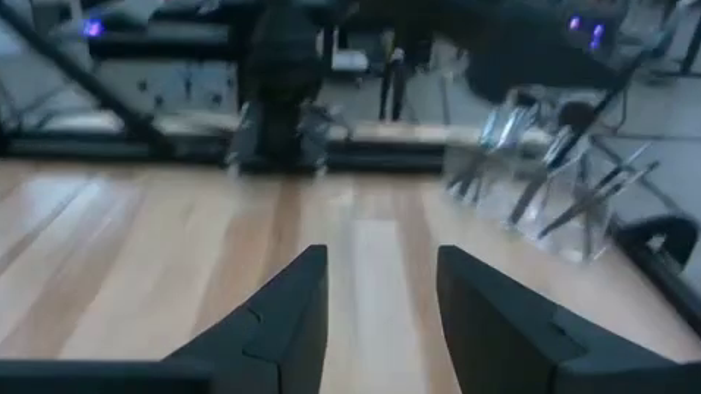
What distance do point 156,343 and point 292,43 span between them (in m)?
0.33

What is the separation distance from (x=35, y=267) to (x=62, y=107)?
0.38 m

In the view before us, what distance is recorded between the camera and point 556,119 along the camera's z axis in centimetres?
49.6

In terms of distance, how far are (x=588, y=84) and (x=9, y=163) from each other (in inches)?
24.76

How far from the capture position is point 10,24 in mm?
492

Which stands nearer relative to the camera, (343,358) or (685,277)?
(343,358)

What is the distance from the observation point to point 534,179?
49.3 cm

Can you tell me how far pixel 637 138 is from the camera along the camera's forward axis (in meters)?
3.10

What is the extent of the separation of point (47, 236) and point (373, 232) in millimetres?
317

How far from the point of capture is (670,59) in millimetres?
4205

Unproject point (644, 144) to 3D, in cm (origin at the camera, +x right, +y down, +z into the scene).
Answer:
(185.1, -33.5, 302.4)

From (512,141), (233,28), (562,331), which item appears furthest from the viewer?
(233,28)

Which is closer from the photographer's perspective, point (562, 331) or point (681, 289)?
point (562, 331)

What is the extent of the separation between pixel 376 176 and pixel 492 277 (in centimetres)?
51.1

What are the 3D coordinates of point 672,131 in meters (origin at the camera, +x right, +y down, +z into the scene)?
(2.142, -0.441, 3.194)

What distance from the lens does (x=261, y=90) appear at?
1.756 ft

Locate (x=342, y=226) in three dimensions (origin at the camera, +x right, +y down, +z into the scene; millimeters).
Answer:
(-9, 30, 498)

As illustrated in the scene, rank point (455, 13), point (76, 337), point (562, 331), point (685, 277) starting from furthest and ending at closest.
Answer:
point (685, 277)
point (76, 337)
point (455, 13)
point (562, 331)

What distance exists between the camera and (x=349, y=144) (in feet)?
2.08

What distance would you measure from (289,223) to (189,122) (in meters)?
0.27

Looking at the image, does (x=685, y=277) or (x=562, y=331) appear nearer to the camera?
(x=562, y=331)

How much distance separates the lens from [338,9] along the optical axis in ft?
1.16

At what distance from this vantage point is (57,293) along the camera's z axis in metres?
0.39
